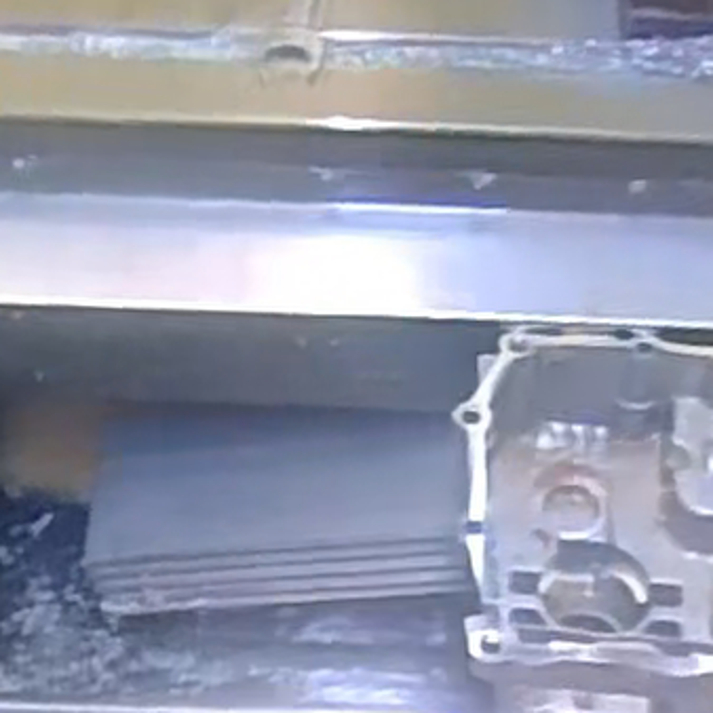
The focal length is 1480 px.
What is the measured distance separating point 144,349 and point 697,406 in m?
0.358

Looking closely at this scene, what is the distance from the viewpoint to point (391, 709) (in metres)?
1.114

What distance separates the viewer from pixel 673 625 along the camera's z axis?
2.833ft

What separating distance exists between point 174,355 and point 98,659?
305 millimetres

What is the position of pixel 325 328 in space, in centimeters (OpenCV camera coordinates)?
(-1.9, -1.7, 95.2)

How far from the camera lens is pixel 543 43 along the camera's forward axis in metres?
0.898

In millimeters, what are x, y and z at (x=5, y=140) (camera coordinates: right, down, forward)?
(-216, -132, 931)

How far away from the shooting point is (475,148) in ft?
2.978

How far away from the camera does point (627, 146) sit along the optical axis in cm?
90.3

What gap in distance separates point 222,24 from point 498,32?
0.164 metres

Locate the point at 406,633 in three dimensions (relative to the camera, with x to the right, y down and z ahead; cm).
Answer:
(3.7, 20.9, 110.5)

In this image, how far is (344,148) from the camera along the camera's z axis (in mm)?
908

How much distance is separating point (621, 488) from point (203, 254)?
0.301m

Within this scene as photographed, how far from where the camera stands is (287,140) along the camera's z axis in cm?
91.0

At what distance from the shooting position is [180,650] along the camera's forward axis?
1.128 metres

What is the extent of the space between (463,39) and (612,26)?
8.9 centimetres

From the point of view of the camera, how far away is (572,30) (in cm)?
89.8
